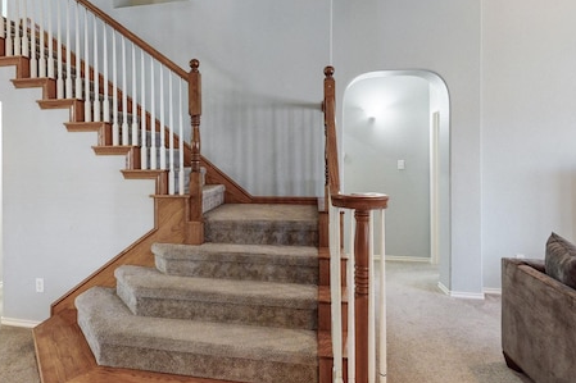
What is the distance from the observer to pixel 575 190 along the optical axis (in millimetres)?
4222

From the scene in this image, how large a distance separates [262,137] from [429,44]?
1.87 meters

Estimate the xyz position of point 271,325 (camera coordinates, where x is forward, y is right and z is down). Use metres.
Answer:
(2.40, -0.11, 0.78)

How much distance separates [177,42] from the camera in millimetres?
3753

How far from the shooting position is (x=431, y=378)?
2.66 metres

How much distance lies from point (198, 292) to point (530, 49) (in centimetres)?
394

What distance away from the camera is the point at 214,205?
134 inches

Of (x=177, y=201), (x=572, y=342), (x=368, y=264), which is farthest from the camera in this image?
(x=177, y=201)

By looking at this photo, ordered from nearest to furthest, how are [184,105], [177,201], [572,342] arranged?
1. [572,342]
2. [177,201]
3. [184,105]

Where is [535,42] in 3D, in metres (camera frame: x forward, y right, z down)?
(4.10, 2.41, -1.48)

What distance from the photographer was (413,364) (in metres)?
2.82

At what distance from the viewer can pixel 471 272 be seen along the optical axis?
4.15 metres

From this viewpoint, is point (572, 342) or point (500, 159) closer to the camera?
point (572, 342)

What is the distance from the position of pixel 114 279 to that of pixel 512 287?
275cm

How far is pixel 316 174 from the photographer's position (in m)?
3.75

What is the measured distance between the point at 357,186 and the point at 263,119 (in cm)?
221

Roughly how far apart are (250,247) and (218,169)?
4.09 feet

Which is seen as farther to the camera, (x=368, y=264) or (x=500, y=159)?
(x=500, y=159)

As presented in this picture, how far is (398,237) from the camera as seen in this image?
18.2 feet

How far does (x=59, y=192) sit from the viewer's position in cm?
309

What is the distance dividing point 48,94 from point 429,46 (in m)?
3.52

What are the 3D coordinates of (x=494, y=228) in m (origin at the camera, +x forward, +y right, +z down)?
(4.30, 2.05, 0.35)

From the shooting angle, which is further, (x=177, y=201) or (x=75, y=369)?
(x=177, y=201)
